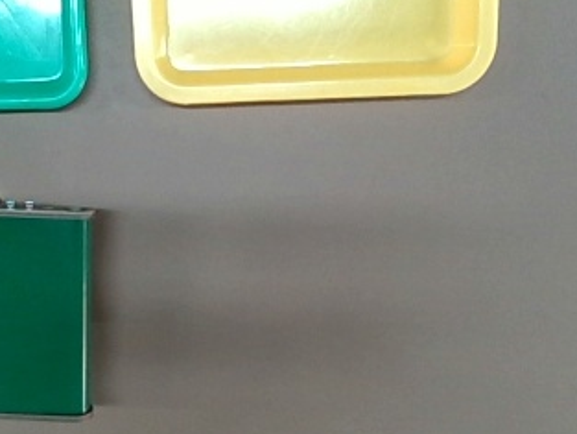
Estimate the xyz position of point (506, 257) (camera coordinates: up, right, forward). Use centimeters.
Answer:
(-3.3, 17.2, 60.3)

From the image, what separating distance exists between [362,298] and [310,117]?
0.153 metres

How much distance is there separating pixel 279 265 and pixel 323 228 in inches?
1.81

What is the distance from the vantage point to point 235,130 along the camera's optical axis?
561mm

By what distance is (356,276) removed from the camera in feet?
1.941

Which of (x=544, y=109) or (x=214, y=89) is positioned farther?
(x=544, y=109)

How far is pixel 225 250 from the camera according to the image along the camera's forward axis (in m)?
0.576

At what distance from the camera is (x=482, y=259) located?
1.972 ft

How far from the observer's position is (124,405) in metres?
0.588

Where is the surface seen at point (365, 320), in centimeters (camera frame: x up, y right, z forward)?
(-8.5, 6.2, 59.9)

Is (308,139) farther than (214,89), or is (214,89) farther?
(308,139)

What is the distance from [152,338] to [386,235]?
0.208 m

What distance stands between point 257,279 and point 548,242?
234 mm

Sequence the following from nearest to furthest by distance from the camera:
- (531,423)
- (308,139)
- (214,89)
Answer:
(214,89) < (308,139) < (531,423)

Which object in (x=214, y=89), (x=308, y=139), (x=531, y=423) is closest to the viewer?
(x=214, y=89)

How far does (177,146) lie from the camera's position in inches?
21.96

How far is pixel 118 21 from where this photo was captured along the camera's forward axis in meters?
0.537

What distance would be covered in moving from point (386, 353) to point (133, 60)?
1.028 ft

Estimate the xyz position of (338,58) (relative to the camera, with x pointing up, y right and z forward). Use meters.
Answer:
(0.122, 0.037, 0.563)

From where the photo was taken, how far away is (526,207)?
598 mm

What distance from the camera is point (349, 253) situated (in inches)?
23.14

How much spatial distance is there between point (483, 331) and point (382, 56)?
0.238m

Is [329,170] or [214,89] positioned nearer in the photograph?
[214,89]
